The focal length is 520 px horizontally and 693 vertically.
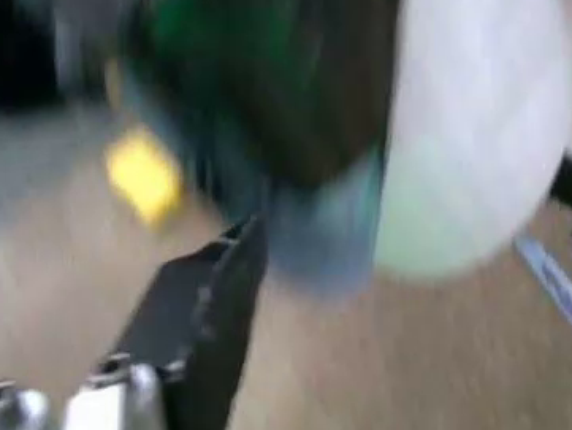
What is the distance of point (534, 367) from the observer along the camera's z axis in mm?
468

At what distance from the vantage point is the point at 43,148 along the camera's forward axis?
766 mm

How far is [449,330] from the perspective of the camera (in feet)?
1.666

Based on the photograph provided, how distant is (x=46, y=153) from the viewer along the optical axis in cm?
75.9

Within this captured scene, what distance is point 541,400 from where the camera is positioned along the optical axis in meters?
0.447

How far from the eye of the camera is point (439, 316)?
519 mm

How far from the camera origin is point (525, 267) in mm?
530

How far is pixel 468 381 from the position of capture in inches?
18.65
